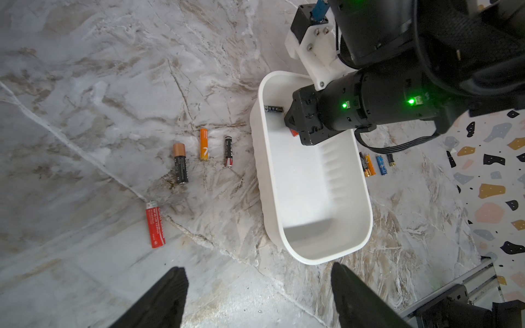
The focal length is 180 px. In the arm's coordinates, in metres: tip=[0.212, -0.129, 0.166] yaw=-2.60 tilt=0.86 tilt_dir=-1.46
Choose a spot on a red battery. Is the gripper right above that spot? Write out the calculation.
Red battery: pixel (152, 207)
Spot straight below the gripper: (204, 248)
Gap right in the picture ~ -0.064 m
Gap up in the picture ~ 0.044 m
Picture right, in the arm's axes = (cos(yaw), sin(yaw)) = (cos(-2.60), sin(-2.60)) = (-0.857, -0.516)
Picture up, in the arm's axes = (-sin(yaw), cos(yaw)) = (0.516, -0.857)
Move = gap right * picture right + gap up * picture up = -0.064 * (-0.857, -0.516) + 0.044 * (0.516, -0.857) = (0.078, -0.005) m
Target = tip + move = (0.212, -0.129) + (0.078, -0.005) = (0.290, -0.134) m
Distance to move = sqrt(0.078**2 + (-0.005)**2) = 0.078 m
Lined up (within 0.02 m)? 0.078 >= 0.02, so no
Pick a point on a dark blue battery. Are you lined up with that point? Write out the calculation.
Dark blue battery: pixel (380, 163)
Spot straight below the gripper: (204, 248)
Gap right in the picture ~ 0.370 m
Gap up in the picture ~ 0.154 m
Picture right, in the arm's axes = (cos(yaw), sin(yaw)) = (cos(-2.60), sin(-2.60)) = (-0.857, -0.516)
Picture up, in the arm's axes = (-sin(yaw), cos(yaw)) = (0.516, -0.857)
Move = gap right * picture right + gap up * picture up = 0.370 * (-0.857, -0.516) + 0.154 * (0.516, -0.857) = (-0.238, -0.323) m
Target = tip + move = (0.212, -0.129) + (-0.238, -0.323) = (-0.026, -0.452) m
Distance to move = sqrt((-0.238)**2 + (-0.323)**2) = 0.401 m
Lined up (within 0.02 m)? 0.401 >= 0.02, so no
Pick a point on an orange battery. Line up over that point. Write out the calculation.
Orange battery: pixel (203, 130)
Spot straight below the gripper: (204, 248)
Gap right in the picture ~ -0.016 m
Gap up in the picture ~ 0.145 m
Picture right, in the arm's axes = (cos(yaw), sin(yaw)) = (cos(-2.60), sin(-2.60)) = (-0.857, -0.516)
Picture up, in the arm's axes = (-sin(yaw), cos(yaw)) = (0.516, -0.857)
Move = gap right * picture right + gap up * picture up = -0.016 * (-0.857, -0.516) + 0.145 * (0.516, -0.857) = (0.089, -0.116) m
Target = tip + move = (0.212, -0.129) + (0.089, -0.116) = (0.301, -0.245) m
Distance to move = sqrt(0.089**2 + (-0.116)**2) = 0.146 m
Lined up before moving (within 0.02 m)? 0.146 >= 0.02, so no
